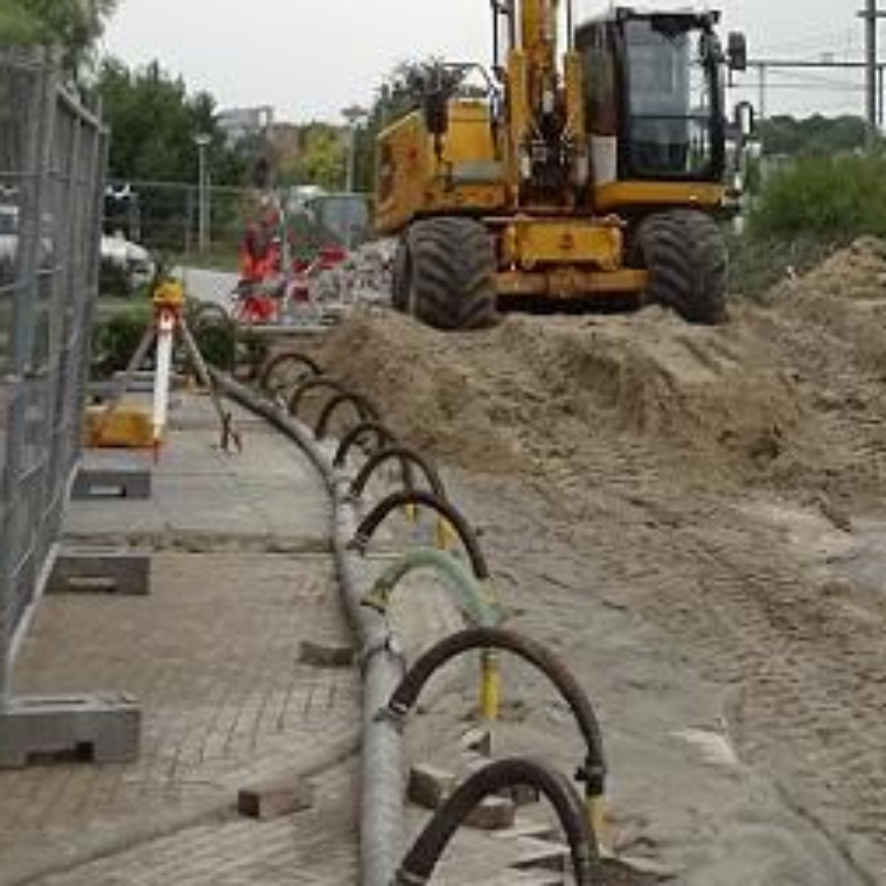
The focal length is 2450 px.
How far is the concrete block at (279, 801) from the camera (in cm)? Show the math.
Opposite edges: (234, 806), (314, 792)
Actual size ≈ 22.6 cm
Size in pixels = √((314 − 234)² + (806 − 792)²) = 81 px
Distance = focal length × actual size ÷ size in pixels = 2450 × 22.6 ÷ 81 = 683.6 cm
